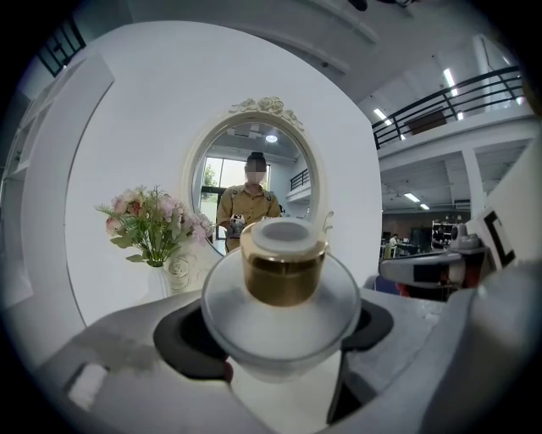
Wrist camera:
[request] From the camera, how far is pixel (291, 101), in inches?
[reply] 17.7 in.
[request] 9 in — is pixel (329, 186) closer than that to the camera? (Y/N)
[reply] N.
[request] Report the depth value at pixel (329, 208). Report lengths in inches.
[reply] 19.5 in.
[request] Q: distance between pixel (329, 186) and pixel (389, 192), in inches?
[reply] 177.1 in.
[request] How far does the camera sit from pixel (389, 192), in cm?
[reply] 324.1 cm.
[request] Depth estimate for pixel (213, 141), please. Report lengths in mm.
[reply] 386 mm.
